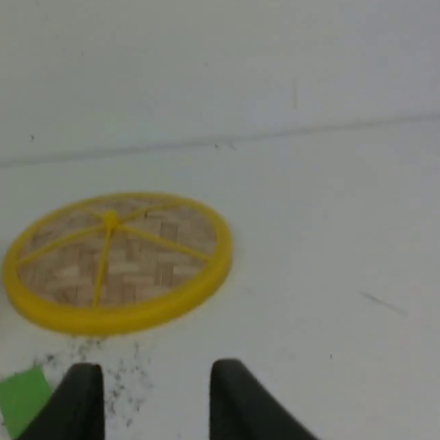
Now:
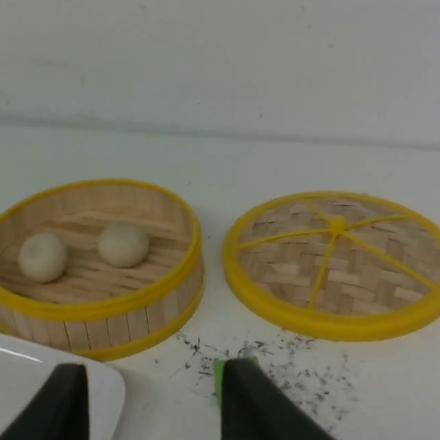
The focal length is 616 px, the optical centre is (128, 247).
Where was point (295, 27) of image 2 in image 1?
[40, 44]
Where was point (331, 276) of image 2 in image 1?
[111, 269]
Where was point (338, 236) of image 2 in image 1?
[113, 229]
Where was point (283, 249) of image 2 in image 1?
[61, 255]
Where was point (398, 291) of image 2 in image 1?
[176, 269]
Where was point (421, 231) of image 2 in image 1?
[192, 212]
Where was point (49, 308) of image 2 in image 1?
out of view
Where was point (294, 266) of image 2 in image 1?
[74, 268]
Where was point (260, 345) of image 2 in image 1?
[50, 359]
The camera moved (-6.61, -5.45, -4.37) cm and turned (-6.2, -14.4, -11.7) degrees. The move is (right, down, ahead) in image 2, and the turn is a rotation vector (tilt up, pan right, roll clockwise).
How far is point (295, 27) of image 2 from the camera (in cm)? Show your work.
Same point in image 1: (40, 44)
Lens distortion: small
With the camera's turn undone = (40, 44) rotated by (6.2, 14.4, 11.7) degrees = (247, -32)
Parallax in y = -32 - 27 = -59 px
Pixels from centre = -32 - 247 = -279 px
Depth = (focal length * move down - pixels from centre * move ahead) / parallax = (616 * (-5.45) - (-279) * (-4.37)) / (-59) = (-3357.2 - 1219.23) / (-59) = -4576.43 / (-59) = 77.6 cm
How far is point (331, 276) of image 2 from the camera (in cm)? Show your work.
Same point in image 1: (111, 269)
Lens distortion: small
With the camera's turn undone = (111, 269) rotated by (6.2, 14.4, 11.7) degrees = (270, 214)
Parallax in y = 214 - 276 = -62 px
Pixels from centre = 214 - 247 = -33 px
Depth = (focal length * move down - pixels from centre * move ahead) / parallax = (616 * (-5.45) - (-33) * (-4.37)) / (-62) = (-3357.2 - 144.21) / (-62) = -3501.41 / (-62) = 56.5 cm
